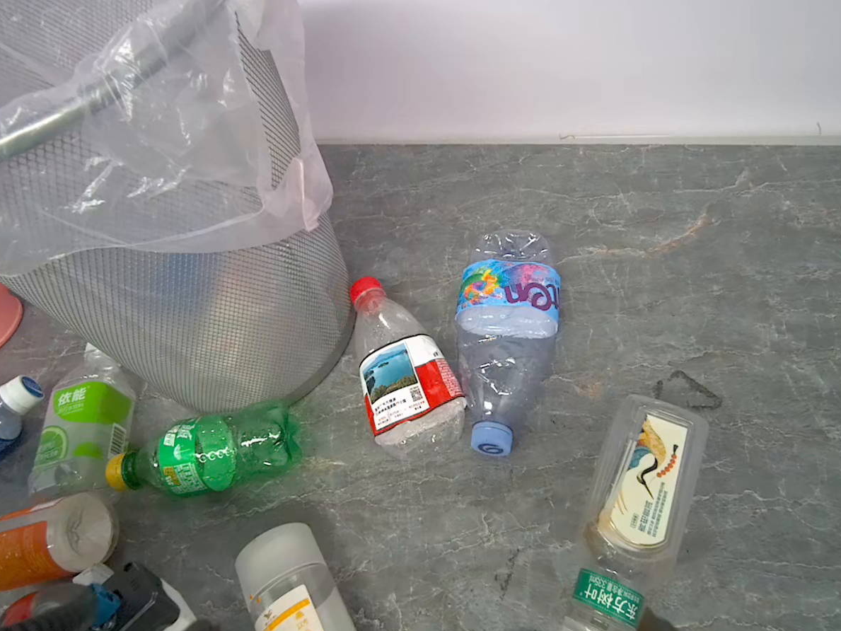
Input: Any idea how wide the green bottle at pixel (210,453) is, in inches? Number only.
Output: 2.2
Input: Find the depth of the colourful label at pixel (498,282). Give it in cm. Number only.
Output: 41.3
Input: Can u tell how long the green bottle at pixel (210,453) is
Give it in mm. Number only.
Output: 163
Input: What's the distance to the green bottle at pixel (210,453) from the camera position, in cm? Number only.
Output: 38.0
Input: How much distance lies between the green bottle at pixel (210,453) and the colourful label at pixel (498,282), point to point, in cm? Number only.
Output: 27.2
